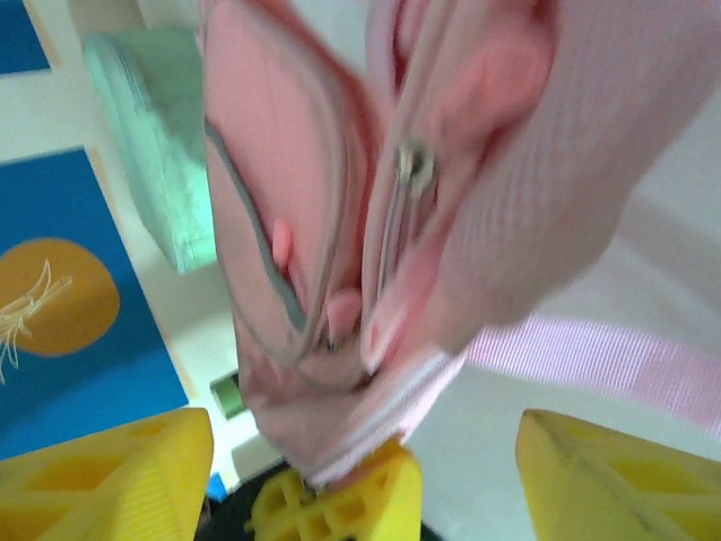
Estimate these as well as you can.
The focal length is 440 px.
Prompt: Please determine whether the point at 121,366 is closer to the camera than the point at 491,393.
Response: Nope.

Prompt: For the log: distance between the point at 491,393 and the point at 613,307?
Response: 10.6 cm.

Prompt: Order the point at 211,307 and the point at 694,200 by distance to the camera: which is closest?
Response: The point at 694,200.

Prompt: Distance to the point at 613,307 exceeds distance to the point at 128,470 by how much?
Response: 11.5 cm.

